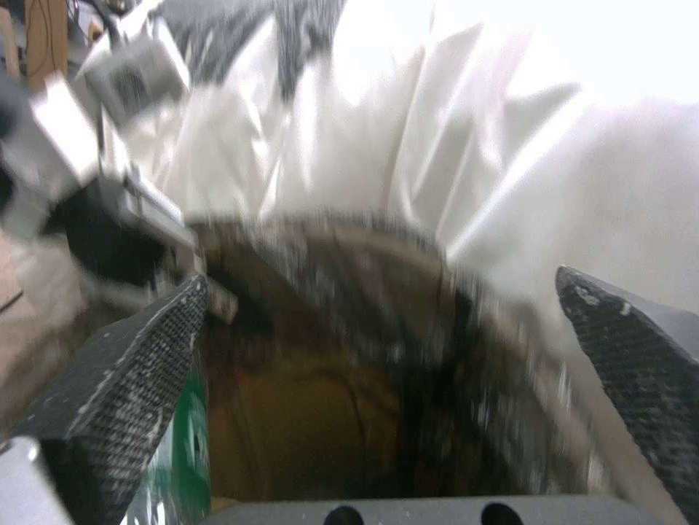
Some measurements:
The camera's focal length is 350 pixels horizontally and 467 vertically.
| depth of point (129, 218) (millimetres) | 211 |
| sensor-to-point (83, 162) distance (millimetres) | 198 |
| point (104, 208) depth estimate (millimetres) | 207 |
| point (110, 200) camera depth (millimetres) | 209 |
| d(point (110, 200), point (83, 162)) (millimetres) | 20 |
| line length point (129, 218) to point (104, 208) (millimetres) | 14 |
